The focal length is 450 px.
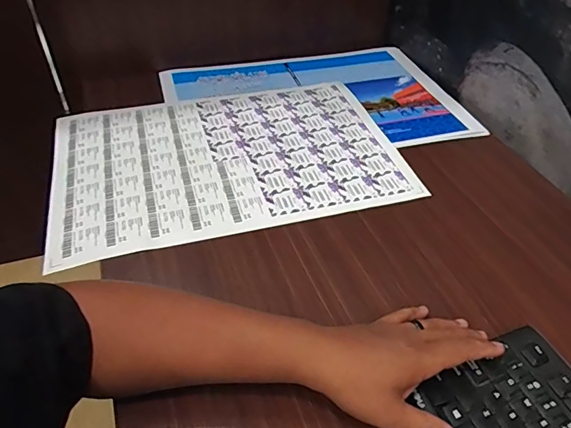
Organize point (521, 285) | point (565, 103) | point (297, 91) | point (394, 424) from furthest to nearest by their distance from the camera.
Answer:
1. point (297, 91)
2. point (565, 103)
3. point (521, 285)
4. point (394, 424)

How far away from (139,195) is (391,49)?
62.5 cm

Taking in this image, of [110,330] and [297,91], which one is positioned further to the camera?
[297,91]

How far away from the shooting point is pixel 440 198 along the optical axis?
0.59 meters

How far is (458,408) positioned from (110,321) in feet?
0.98

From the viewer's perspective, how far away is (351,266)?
51.4 centimetres

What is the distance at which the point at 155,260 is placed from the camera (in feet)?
1.69

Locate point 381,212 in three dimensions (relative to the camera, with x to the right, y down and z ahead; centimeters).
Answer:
(12.3, -0.2, 57.8)

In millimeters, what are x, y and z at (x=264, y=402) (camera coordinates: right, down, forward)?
(-19, 166, 395)

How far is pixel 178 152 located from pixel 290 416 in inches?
16.25

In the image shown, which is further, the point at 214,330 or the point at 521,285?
the point at 521,285

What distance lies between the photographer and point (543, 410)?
0.38 meters

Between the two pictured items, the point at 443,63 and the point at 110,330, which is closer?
the point at 110,330

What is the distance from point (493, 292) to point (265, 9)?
0.65 metres

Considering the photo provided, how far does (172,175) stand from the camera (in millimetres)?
617

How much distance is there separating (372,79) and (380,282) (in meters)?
0.47

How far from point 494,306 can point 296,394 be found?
0.824ft

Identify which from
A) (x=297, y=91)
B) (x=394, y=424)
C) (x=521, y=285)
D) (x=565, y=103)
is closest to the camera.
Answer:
(x=394, y=424)

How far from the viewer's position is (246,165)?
2.091 ft

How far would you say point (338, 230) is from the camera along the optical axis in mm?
550

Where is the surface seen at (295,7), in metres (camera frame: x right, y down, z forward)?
(0.019, -0.396, 0.867)

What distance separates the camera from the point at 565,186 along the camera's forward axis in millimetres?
638

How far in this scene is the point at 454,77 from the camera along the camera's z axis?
2.632ft
